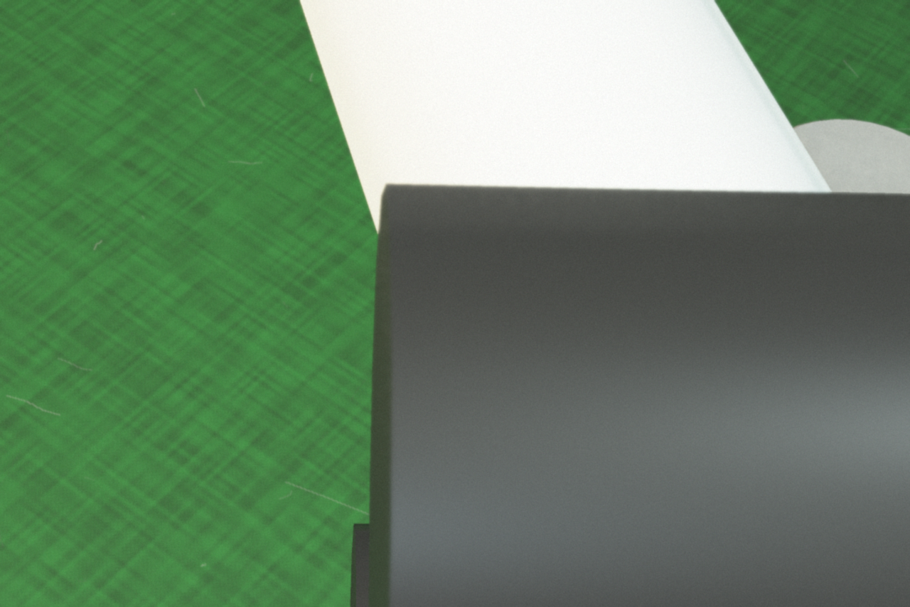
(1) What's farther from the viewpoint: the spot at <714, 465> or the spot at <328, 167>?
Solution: The spot at <328, 167>
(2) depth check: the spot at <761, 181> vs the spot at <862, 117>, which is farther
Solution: The spot at <862, 117>
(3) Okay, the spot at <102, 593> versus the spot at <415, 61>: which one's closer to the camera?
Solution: The spot at <415, 61>
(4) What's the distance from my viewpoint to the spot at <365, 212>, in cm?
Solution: 69.5 cm
